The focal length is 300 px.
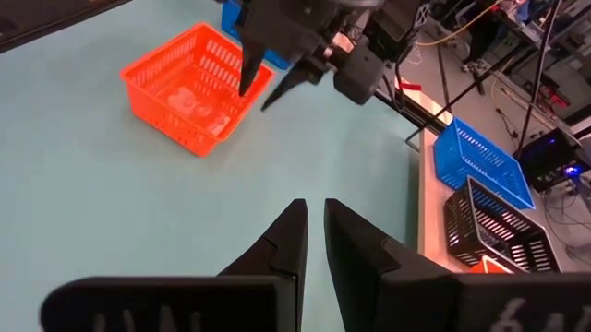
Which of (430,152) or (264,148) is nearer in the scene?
(264,148)

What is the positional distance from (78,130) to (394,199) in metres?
0.406

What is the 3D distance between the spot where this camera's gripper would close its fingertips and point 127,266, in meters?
0.205

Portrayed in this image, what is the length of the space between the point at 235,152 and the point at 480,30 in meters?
4.094

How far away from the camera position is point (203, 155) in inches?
12.73

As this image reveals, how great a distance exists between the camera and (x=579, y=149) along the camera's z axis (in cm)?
274.9

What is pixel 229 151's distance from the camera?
0.354 m

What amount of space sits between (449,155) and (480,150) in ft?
0.313

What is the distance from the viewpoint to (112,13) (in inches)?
15.17

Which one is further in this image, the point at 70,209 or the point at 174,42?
the point at 174,42

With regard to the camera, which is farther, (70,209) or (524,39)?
(524,39)

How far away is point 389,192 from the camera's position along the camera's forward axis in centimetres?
46.0

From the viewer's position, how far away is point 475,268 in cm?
32.3

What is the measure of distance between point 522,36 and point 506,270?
4.266 meters

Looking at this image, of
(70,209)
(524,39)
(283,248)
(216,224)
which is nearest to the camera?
(283,248)

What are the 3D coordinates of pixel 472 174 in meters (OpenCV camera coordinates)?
(0.259, 0.015, 0.435)

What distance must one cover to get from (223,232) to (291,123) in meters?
0.201

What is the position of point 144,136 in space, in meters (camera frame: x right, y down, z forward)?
(-0.155, -0.030, 0.311)

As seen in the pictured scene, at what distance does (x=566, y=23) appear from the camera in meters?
3.566

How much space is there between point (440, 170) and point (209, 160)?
346 mm

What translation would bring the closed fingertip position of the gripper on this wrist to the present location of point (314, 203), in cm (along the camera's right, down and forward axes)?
(1.4, 3.0, 26.4)

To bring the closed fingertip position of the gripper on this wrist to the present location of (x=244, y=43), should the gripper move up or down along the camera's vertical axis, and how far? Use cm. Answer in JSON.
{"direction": "up", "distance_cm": 12.8}

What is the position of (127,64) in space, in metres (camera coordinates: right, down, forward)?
(-0.196, -0.118, 0.352)

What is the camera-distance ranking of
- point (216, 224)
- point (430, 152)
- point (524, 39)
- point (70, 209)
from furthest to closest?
point (524, 39) → point (430, 152) → point (216, 224) → point (70, 209)

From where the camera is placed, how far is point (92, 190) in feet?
0.849

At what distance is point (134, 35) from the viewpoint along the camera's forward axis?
15.06 inches

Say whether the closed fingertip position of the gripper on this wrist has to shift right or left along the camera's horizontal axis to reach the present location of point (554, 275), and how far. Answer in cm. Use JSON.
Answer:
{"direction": "right", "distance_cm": 2.1}
